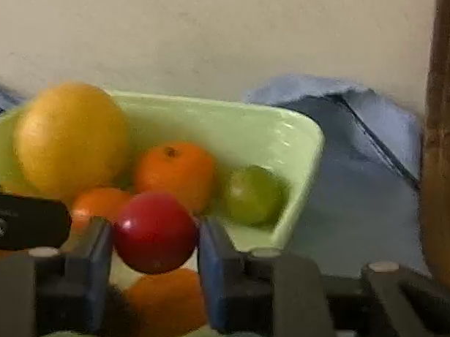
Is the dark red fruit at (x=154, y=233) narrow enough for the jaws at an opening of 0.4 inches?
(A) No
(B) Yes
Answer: A
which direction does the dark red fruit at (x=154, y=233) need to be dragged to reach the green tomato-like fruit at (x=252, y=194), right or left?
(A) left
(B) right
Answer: B
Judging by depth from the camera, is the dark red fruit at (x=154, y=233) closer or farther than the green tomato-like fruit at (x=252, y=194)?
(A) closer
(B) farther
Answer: A
